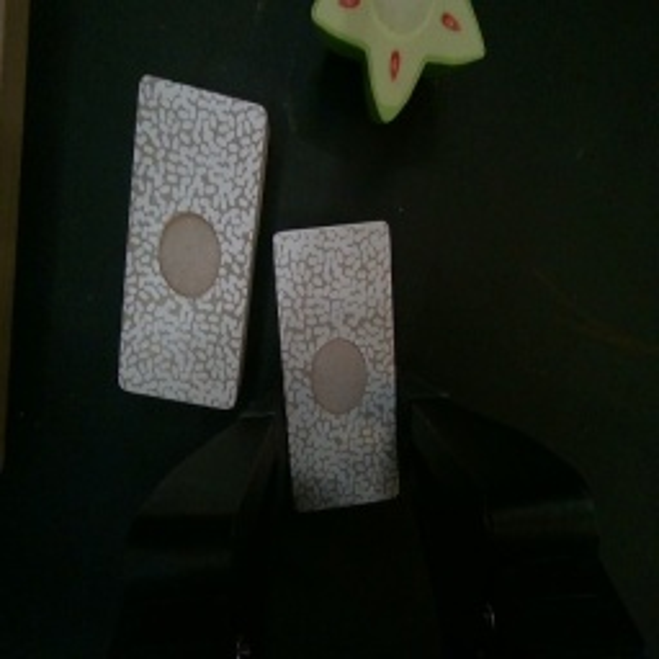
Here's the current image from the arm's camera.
> Give me the depth of the spot at pixel (426, 212).
approx. 5.2 inches
> Checking: how far is the spot at pixel (454, 214) from my camera right now?
approx. 5.3 inches
> How far away from the viewer does the spot at pixel (446, 202) sit?
approx. 5.2 inches
> I'm wondering how far the spot at pixel (446, 202) is from the spot at pixel (426, 212).
approx. 0.3 inches
